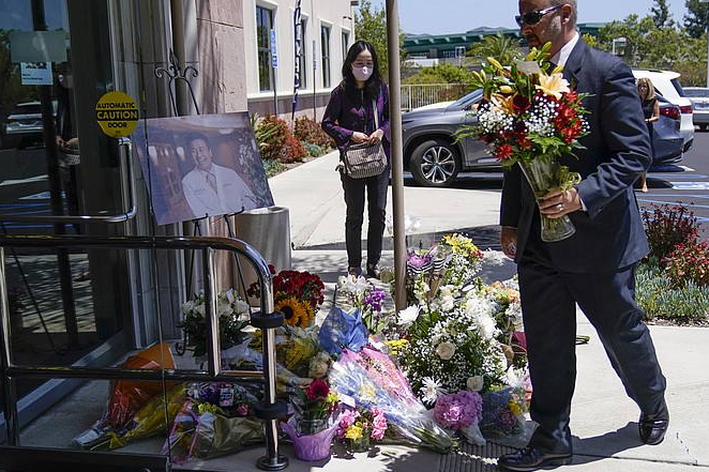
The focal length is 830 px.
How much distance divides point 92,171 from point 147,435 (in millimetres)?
1587

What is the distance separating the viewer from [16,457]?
359 cm

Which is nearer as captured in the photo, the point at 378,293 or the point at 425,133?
the point at 378,293

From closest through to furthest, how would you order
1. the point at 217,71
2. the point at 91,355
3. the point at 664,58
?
the point at 91,355, the point at 217,71, the point at 664,58

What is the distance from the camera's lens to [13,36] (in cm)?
400

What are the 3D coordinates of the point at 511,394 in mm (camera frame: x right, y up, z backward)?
(754, -761, -3994)

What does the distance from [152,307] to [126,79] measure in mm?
1438

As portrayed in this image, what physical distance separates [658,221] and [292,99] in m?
15.8

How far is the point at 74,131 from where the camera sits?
4.49 m

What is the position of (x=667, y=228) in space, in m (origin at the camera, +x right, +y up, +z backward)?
(2.53, 0.06, -6.72)

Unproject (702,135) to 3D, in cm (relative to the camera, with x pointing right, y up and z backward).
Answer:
(1085, 315, -2592)

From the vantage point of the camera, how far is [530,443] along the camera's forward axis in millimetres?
3654

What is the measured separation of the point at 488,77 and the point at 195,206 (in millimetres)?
1749

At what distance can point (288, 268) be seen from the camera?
656 centimetres

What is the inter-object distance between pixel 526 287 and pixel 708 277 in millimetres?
3098

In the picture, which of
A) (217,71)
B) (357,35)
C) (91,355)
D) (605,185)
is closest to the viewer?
(605,185)

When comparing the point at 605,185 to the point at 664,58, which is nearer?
the point at 605,185

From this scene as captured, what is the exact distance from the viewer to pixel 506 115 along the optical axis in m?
3.15

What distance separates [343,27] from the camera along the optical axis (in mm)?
28820

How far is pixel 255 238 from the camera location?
6.26m

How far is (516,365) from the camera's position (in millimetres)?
4518

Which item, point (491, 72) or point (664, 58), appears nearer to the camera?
point (491, 72)

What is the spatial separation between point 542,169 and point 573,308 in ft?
2.39
